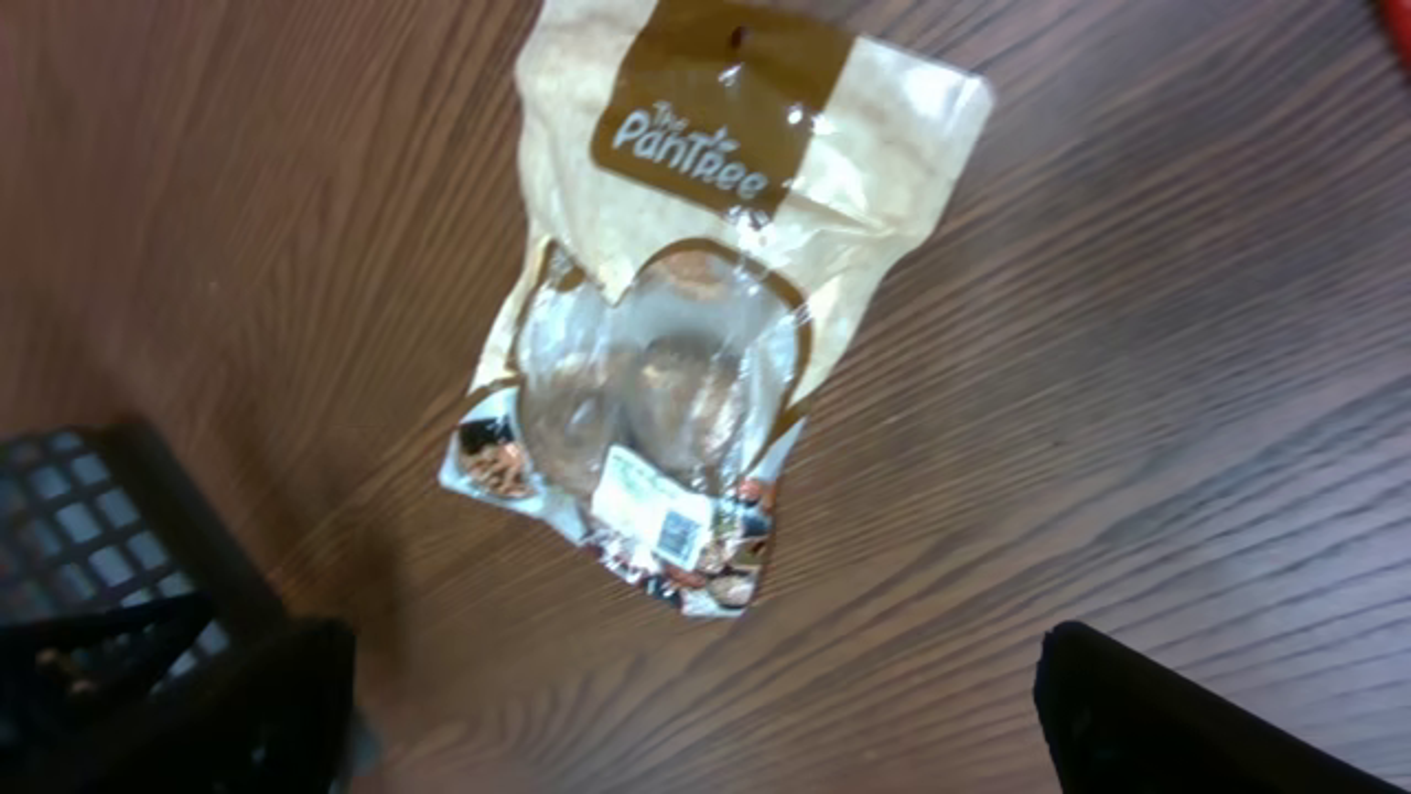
What is the longest dimension of the white barcode sticker?
[1] 0.048 m
[2] 0.021 m
[3] 0.031 m
[4] 0.074 m
Answer: [1]
Of the white barcode sticker and the crinkled plastic bag, which is a longer way from the camera?
[1] the white barcode sticker
[2] the crinkled plastic bag
Answer: [1]
Find the real distance, not the image one, between the crinkled plastic bag at [746, 142] and the white barcode sticker at [649, 508].
[1] 0.221 m
[2] 0.142 m
Answer: [2]
